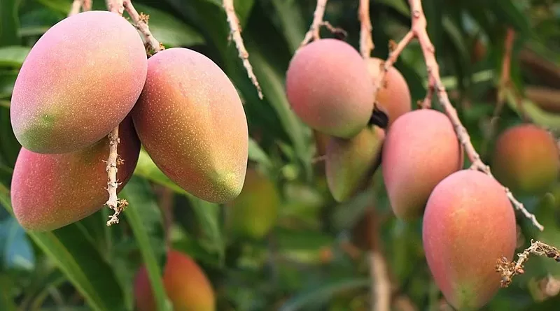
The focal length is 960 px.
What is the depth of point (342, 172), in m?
0.84
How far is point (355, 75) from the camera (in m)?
0.81
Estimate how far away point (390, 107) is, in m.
0.87
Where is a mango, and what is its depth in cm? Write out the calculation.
Pixel: (193, 124)
Edges: (164, 50), (224, 201)
Apparent span = sqrt((224 - 164)^2 + (201 - 50)^2) = 162 px
True span: about 11.1 cm
Distance from the camera = focal length * true span / apparent span = 960 * 11.1 / 162 = 65.8 cm
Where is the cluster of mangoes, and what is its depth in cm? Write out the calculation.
Pixel: (128, 99)
Edges: (12, 124), (243, 114)
Apparent span = sqrt((243 - 12)^2 + (124 - 114)^2) = 231 px
True span: about 15.7 cm
Distance from the camera = focal length * true span / apparent span = 960 * 15.7 / 231 = 65.2 cm
